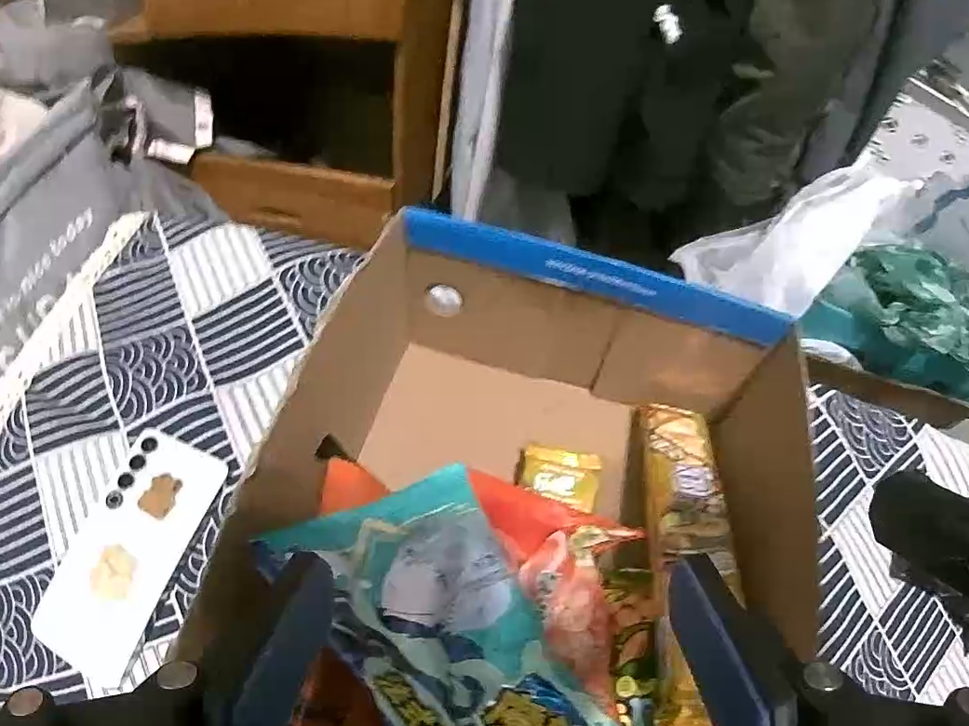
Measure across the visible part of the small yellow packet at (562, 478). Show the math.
Actual span ≈ 4.6 cm
Edges: (516, 470), (600, 485)
Span in pixels = √((600 - 516)² + (485 - 470)²) = 85 px
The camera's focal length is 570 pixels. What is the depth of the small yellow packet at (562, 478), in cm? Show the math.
Distance = focal length · actual span / span in pixels = 570 · 4.6 / 85 = 30.8 cm
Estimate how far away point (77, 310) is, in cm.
35.7
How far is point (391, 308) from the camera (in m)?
0.323
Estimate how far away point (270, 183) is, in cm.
75.0
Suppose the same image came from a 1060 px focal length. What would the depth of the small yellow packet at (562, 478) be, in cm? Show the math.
Distance = focal length · actual span / span in pixels = 1060 · 4.6 / 85 = 57.4 cm
